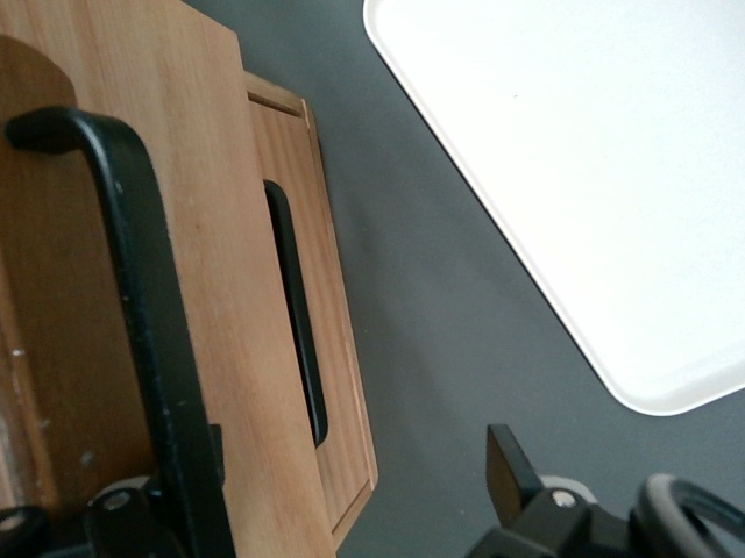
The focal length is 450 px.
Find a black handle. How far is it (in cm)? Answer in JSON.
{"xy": [283, 227], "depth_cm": 26.1}
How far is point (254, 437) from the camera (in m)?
0.184
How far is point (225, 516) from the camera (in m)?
0.117
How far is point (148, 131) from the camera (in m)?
0.166
